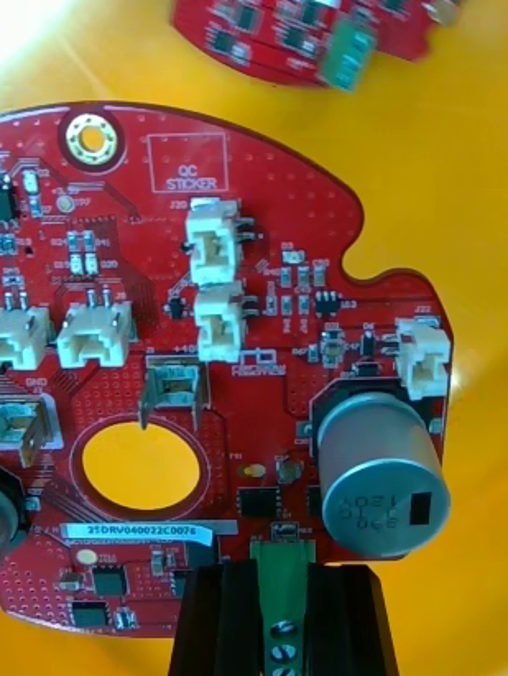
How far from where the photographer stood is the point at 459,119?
183mm

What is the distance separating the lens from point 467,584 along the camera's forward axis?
229mm

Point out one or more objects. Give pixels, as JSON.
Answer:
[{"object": "circuit board", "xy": [153, 380]}]

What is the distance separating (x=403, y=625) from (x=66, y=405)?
17.8cm

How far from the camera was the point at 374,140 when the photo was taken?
185mm

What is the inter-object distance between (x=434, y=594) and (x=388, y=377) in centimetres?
16.5

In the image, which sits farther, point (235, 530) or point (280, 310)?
point (235, 530)

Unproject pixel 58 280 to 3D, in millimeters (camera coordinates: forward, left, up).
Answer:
(96, 29, 9)

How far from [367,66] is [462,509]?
0.166m

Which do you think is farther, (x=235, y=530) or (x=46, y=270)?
(x=235, y=530)

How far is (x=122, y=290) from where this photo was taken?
96 millimetres

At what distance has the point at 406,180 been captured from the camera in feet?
0.626

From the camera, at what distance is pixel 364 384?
101 mm

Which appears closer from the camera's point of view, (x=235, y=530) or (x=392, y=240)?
(x=235, y=530)

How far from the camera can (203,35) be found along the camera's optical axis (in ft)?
0.549

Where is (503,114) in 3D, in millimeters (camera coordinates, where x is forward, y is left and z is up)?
(183, -74, 66)

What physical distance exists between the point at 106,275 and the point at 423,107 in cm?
12.5

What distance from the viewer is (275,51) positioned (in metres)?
0.170
